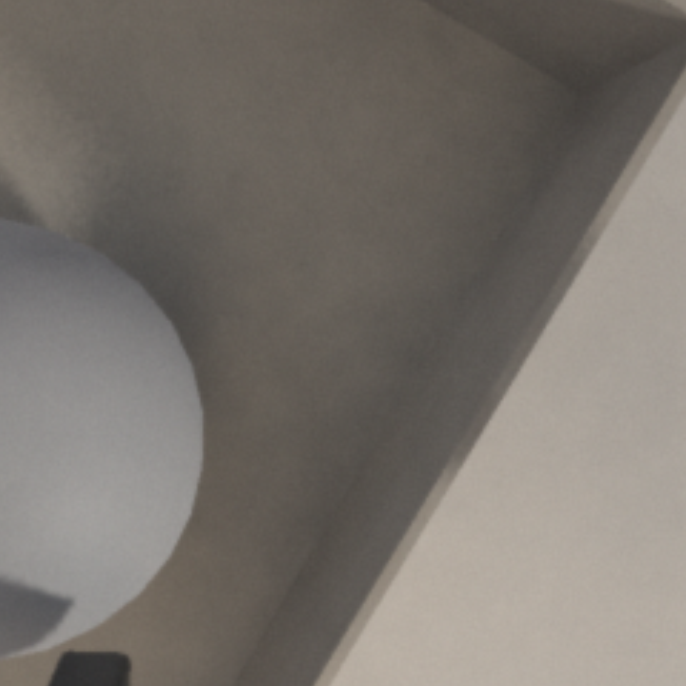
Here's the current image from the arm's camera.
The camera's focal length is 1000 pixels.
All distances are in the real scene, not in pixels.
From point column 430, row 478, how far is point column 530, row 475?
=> 6.0 cm
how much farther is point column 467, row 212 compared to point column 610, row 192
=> 5.0 cm
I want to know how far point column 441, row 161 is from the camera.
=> 20.4 cm
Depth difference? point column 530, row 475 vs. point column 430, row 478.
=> 5.4 cm
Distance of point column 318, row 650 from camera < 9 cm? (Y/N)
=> N
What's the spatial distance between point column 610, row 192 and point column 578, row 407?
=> 6.8 cm
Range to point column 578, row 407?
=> 21.3 cm
